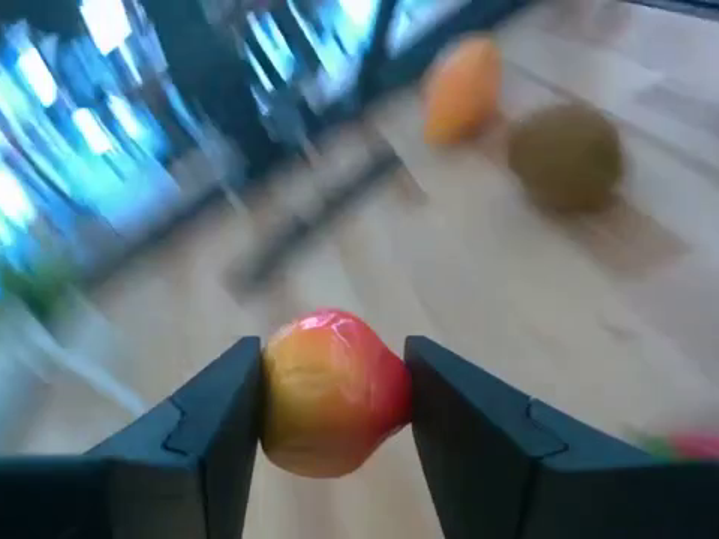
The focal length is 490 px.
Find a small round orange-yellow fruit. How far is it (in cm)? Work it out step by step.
Location: (463, 77)
Endpoints: (462, 41), (462, 139)
Apparent size = 139 − 41 = 98 px
True size ≈ 8.6 cm
Distance = focal length × true size ÷ apparent size = 490 × 8.6 ÷ 98 = 43.0 cm
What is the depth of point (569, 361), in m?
0.240
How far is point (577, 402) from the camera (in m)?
0.226
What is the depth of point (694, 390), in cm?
20.4
